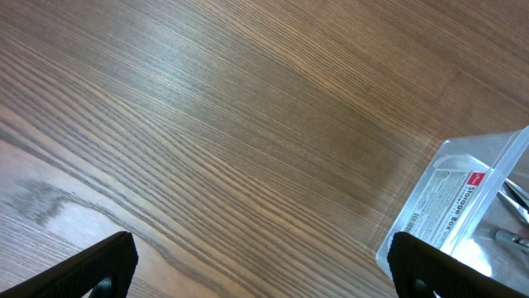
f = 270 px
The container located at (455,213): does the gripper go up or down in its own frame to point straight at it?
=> Down
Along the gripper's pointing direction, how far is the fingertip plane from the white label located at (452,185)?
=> 13.3 centimeters
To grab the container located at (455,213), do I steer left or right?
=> Right
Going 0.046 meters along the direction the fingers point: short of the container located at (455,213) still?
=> Yes
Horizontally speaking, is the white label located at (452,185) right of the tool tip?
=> Yes
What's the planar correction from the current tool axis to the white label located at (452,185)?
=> Right 17.1 centimeters, down 6.3 centimeters
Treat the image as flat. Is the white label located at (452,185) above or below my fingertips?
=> Above
